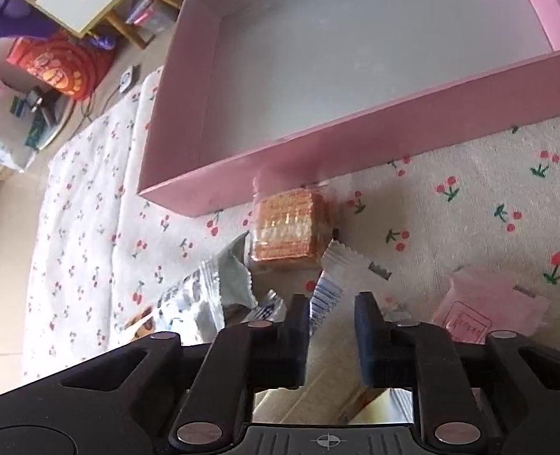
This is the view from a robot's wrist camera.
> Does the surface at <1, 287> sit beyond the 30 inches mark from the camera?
Yes.
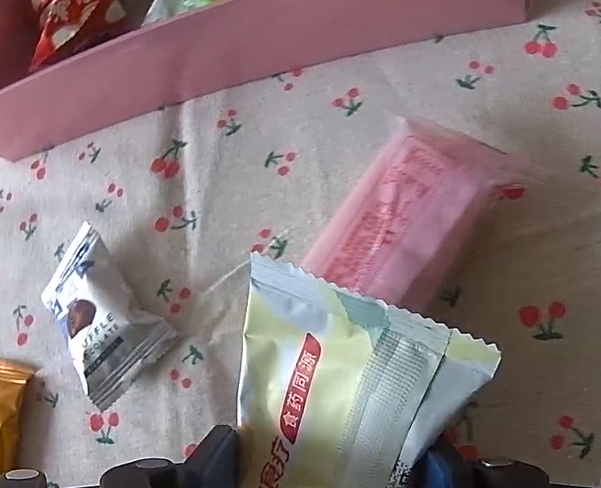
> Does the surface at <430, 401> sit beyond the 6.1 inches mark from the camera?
No.
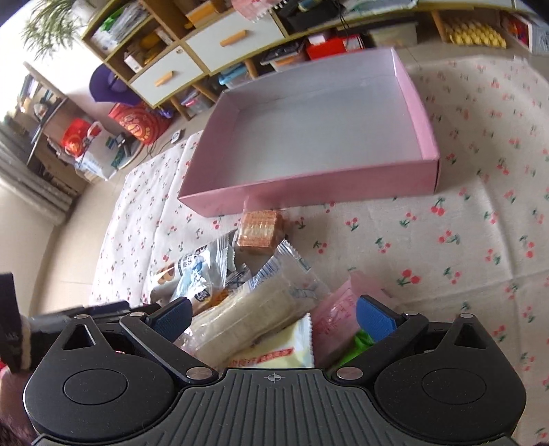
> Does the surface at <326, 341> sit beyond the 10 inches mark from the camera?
No.
